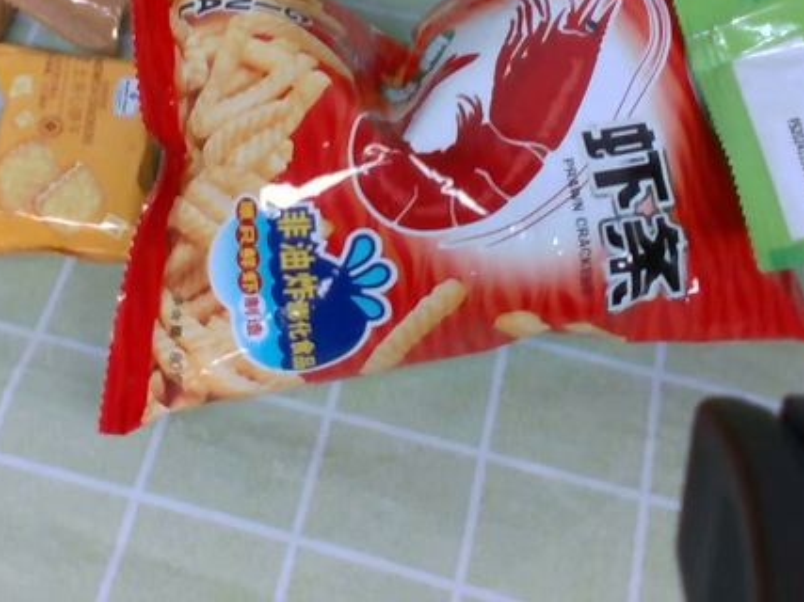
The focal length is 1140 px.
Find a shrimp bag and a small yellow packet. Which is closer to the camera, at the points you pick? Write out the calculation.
Shrimp bag: at (371, 205), depth ≈ 30.5 cm
Small yellow packet: at (66, 179), depth ≈ 36.0 cm
Compare the depths: 30.5 < 36.0
Closer to the camera: shrimp bag
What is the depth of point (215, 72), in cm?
32.7
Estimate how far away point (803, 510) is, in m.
0.092
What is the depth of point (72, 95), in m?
0.374
